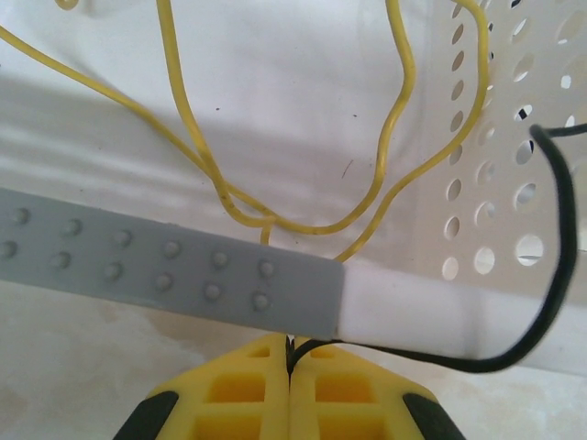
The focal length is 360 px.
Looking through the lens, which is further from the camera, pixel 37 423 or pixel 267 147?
pixel 267 147

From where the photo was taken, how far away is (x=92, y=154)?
5.23 inches

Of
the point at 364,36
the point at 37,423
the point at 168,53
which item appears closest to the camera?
the point at 37,423

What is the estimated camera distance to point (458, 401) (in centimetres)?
13.3

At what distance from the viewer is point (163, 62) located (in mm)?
148

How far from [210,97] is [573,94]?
0.395 ft

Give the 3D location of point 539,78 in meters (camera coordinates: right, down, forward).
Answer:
(0.074, -0.042, 0.104)

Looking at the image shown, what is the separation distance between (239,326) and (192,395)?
0.062 meters

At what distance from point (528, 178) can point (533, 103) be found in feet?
0.078

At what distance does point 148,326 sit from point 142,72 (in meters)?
0.100

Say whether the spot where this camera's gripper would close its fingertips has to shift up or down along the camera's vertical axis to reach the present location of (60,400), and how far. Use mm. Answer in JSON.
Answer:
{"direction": "down", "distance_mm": 21}

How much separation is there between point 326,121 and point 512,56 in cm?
6.9

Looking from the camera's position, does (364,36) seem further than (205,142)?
Yes

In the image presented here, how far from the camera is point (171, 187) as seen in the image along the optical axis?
0.445 ft

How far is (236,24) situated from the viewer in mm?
160

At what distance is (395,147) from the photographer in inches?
6.11

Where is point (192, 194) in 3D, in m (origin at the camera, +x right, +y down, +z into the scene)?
(-0.036, -0.011, 0.136)

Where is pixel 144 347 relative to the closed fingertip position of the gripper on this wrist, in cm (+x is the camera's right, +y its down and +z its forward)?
(-4.8, 0.7, 2.5)

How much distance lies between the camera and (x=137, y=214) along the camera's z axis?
0.131 m

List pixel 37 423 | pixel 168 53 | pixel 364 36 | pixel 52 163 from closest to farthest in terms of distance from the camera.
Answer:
pixel 37 423, pixel 52 163, pixel 168 53, pixel 364 36

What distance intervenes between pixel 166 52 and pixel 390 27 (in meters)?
0.106

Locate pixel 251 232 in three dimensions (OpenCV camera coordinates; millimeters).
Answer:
(-13, 4, 137)

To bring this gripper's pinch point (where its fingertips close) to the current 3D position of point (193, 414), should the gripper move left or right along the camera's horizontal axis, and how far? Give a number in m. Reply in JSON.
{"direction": "left", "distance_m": 0.016}

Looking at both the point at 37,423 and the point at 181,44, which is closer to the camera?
the point at 37,423

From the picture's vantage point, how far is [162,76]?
0.480 ft

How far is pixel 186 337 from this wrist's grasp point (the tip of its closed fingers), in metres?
0.045

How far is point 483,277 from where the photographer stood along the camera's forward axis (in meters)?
0.104
